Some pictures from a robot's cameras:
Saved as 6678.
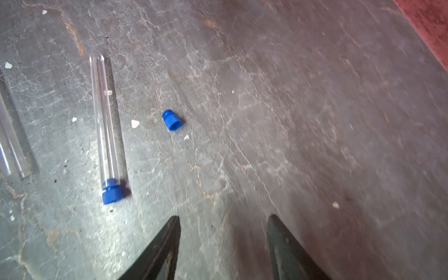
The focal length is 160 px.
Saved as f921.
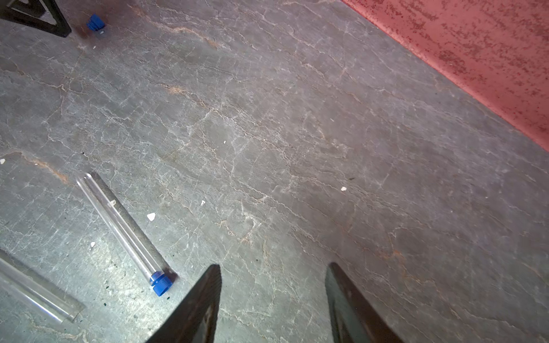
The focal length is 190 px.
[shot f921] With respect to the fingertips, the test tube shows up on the left side of the frame.
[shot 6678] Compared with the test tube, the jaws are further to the right in the image.
